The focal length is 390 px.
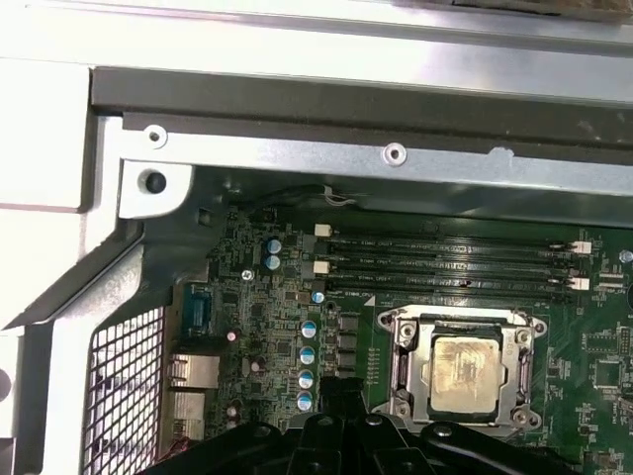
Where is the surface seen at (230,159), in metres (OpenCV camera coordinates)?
(-0.017, -0.017, 0.081)

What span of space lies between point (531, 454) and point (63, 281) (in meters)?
0.117

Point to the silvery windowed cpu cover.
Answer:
(406, 348)

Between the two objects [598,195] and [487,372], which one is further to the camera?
[487,372]

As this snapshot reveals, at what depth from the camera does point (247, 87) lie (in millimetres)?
80

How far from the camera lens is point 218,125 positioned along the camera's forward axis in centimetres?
8.1

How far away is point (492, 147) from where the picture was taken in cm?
8.3

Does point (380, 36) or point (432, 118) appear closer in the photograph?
point (432, 118)

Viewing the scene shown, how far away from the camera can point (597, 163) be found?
0.083m

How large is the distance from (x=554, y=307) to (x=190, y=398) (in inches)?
8.47

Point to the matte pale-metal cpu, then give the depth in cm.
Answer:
[465,371], 22.4 cm

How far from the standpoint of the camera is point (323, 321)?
0.230 metres

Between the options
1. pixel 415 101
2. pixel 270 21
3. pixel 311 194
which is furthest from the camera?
pixel 270 21

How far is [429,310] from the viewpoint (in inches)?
9.10

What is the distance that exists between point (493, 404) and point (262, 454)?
17.3 cm

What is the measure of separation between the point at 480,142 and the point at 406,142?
0.016 m

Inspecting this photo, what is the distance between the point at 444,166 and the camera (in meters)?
0.083

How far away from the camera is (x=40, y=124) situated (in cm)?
7.8

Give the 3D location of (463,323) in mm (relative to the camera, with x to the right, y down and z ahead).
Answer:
(87, 47, 228)
